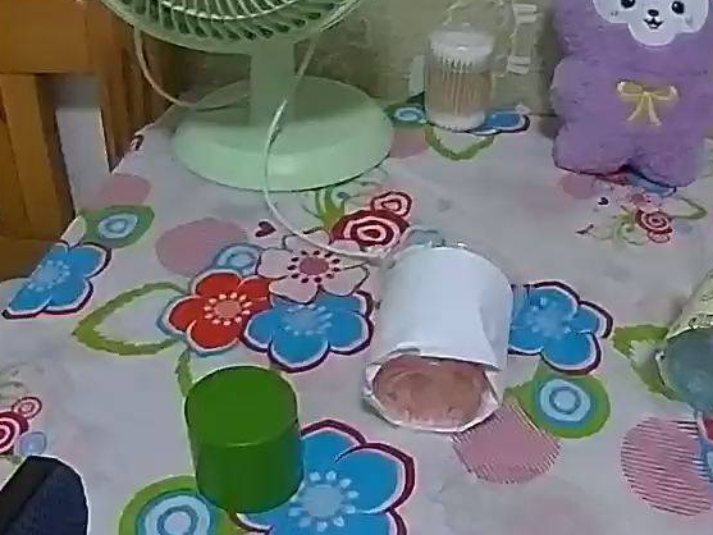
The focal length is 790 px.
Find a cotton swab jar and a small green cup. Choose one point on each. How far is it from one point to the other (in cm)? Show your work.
Cotton swab jar: at (460, 78), depth ≈ 64.5 cm
Small green cup: at (245, 439), depth ≈ 32.0 cm
Difference across the image ≈ 24.6 cm
Depth difference = 64.5 - 32.0 = 32.5 cm
Total distance = sqrt(difference across the image^2 + depth difference^2) = sqrt(24.6^2 + 32.5^2) = 40.8 cm
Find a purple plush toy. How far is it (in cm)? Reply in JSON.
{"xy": [639, 40], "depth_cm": 56.3}
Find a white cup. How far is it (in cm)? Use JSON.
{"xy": [446, 342], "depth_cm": 35.9}
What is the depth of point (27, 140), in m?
0.737
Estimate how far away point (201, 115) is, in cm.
62.6
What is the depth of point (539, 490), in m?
0.359
